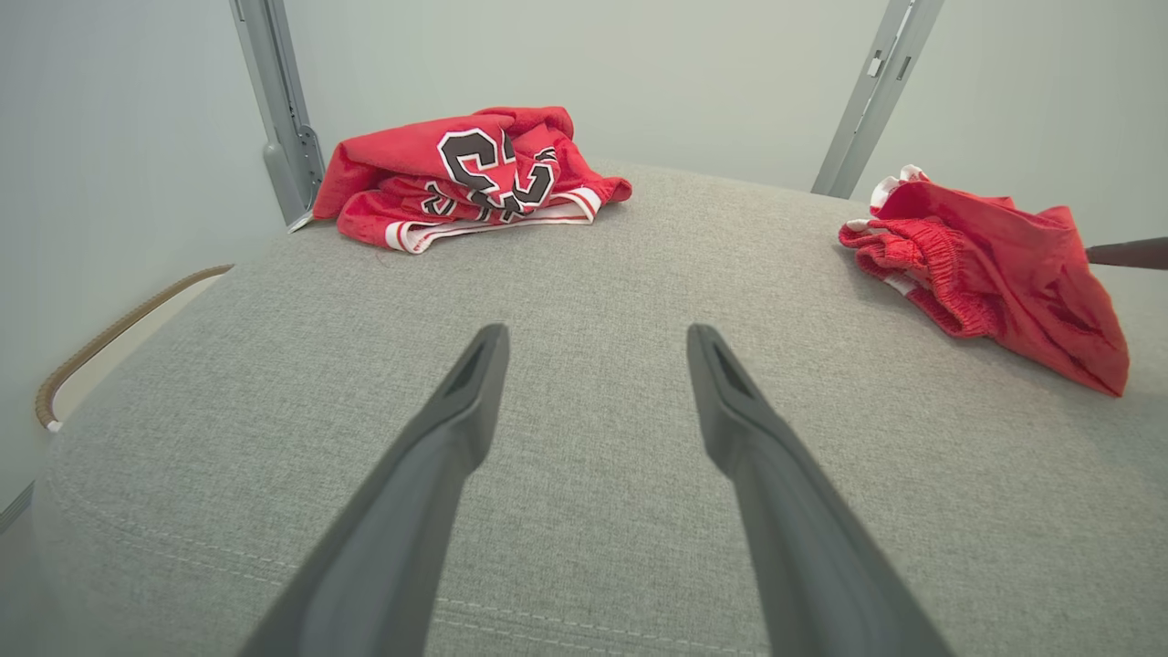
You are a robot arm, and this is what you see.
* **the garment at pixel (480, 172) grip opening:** 8cm
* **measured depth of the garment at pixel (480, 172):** 32cm
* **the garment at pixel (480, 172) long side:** 22cm
